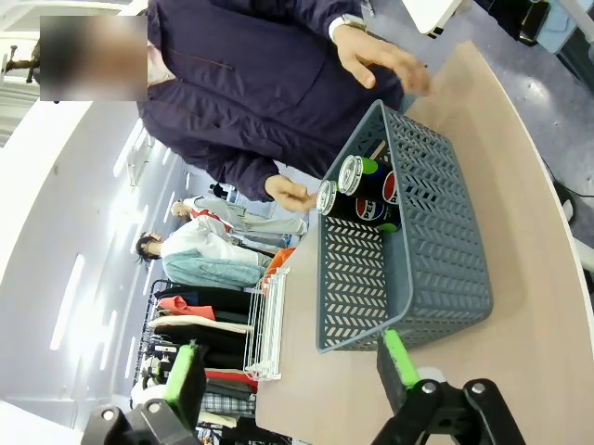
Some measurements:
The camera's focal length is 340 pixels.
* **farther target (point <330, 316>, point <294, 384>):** point <294, 384>
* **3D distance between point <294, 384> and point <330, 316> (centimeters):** 49.7
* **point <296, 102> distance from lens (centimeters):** 66.6
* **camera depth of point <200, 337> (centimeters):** 150.8
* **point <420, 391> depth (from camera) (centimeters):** 9.1
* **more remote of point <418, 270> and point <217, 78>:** point <217, 78>
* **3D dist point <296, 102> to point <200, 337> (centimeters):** 124.0
